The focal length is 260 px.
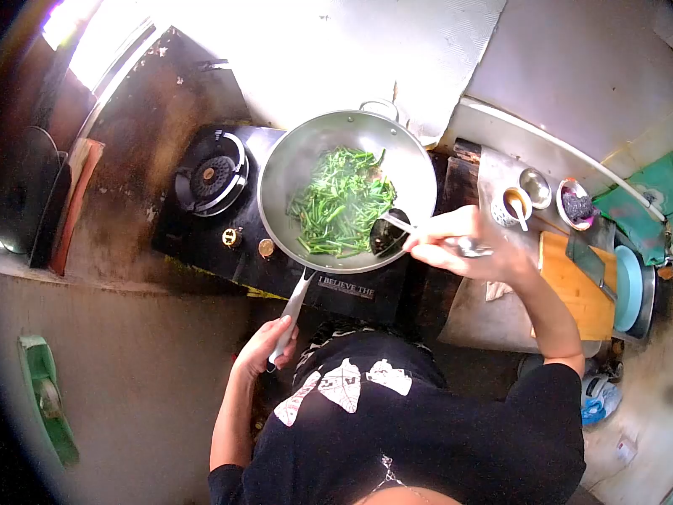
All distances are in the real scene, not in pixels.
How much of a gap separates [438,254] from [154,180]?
0.81 m

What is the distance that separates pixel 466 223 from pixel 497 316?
1.395 feet

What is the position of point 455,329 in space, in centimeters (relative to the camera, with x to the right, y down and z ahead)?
(26.9, 17.6, 52.6)

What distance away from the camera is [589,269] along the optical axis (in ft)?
1.55

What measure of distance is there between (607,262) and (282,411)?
36.95 inches

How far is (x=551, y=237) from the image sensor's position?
50.8 centimetres

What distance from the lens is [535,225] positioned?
54.1 centimetres

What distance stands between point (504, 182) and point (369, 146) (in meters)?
0.37

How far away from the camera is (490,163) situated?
1.871 ft

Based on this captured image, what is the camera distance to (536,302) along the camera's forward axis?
0.23 m

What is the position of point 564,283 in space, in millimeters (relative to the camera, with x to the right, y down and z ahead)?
(600, 80, 481)

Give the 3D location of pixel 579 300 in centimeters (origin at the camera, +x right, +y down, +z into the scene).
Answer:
(66.2, 13.1, 46.5)

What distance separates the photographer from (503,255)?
0.22 m

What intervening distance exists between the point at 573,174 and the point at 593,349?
0.57m

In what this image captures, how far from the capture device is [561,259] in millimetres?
491

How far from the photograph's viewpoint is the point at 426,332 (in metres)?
0.56

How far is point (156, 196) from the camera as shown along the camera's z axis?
66.3 centimetres
